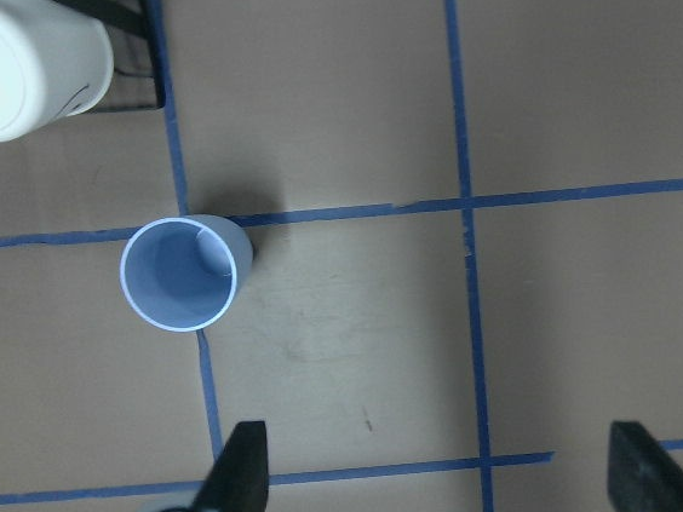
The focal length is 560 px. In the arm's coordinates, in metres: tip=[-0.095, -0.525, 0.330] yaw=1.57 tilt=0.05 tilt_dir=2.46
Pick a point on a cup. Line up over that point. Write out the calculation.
Cup: at (187, 264)
Going straight down, the gripper lands at: (396, 271)
Offset right in the picture ≈ -0.176 m
Offset up in the picture ≈ 0.012 m
Picture right, in the arm's axes = (cos(yaw), sin(yaw)) = (cos(1.57), sin(1.57)) = (0.001, 1.000)
Picture up, in the arm's axes = (-sin(yaw), cos(yaw)) = (-1.000, 0.001)
Move = offset right × picture right + offset up × picture up = -0.176 × (0.001, 1.000) + 0.012 × (-1.000, 0.001) = (-0.012, -0.176) m
Target = tip + move = (-0.095, -0.525) + (-0.012, -0.176) = (-0.107, -0.701) m
Length of the move = √((-0.012)² + (-0.176)²) = 0.176 m
Lined up already (within 0.02 m)? 0.176 ≥ 0.02, so no
